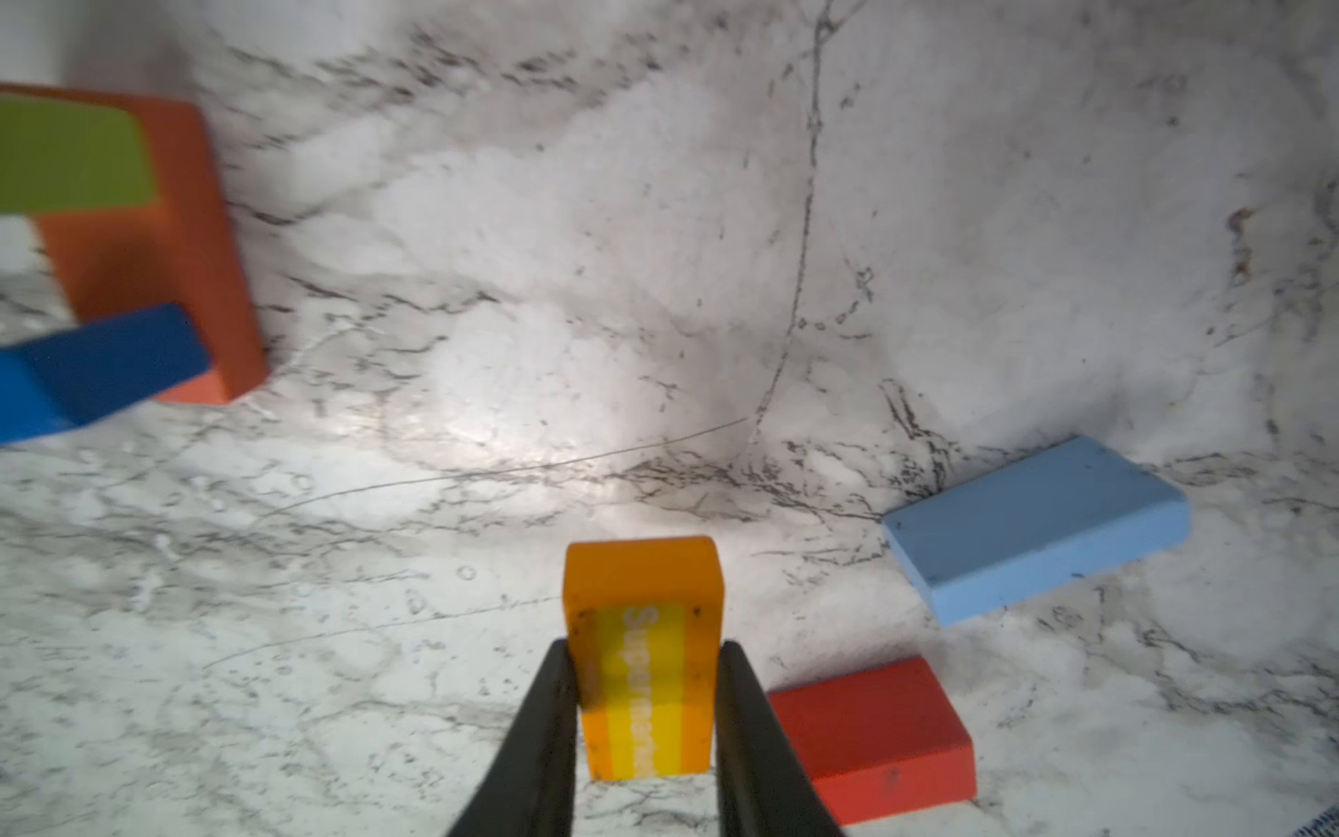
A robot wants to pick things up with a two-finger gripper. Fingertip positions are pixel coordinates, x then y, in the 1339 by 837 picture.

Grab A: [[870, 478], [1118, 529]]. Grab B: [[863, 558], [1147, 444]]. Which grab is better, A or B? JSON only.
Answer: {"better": "B", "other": "slips"}

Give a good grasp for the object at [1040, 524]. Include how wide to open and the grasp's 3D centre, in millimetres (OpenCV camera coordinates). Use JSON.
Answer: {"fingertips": [[855, 552], [1151, 459]], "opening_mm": 82, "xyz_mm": [100, 28, 134]}

